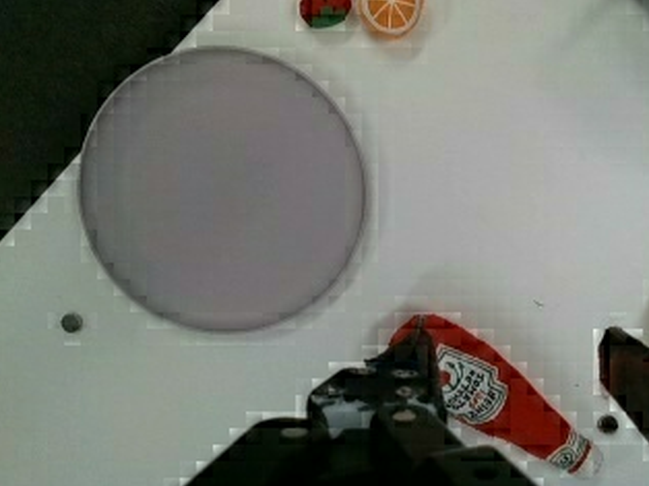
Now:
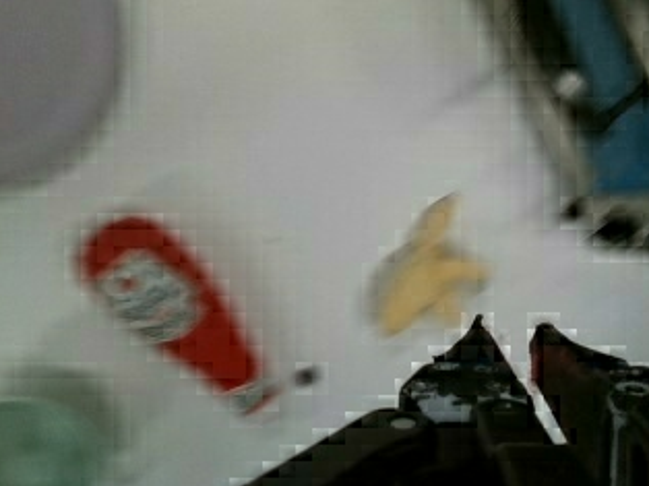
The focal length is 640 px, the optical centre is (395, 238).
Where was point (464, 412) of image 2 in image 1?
on the gripper
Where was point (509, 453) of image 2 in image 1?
on the gripper
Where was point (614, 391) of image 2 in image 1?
on the gripper
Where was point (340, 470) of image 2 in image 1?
on the gripper
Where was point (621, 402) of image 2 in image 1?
on the gripper
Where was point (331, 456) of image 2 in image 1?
on the gripper
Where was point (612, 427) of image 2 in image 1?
on the gripper
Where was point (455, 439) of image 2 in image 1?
on the gripper
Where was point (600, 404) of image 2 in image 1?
on the gripper
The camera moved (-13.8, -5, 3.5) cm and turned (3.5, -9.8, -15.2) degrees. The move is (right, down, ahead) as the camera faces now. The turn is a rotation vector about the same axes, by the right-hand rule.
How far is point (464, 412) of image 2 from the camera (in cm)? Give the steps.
In image 1: it moves with the camera, so can't triangulate
Estimated depth ≈ 11.3 cm
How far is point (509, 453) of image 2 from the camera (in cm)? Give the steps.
In image 1: it moves with the camera, so can't triangulate
Estimated depth ≈ 8.9 cm
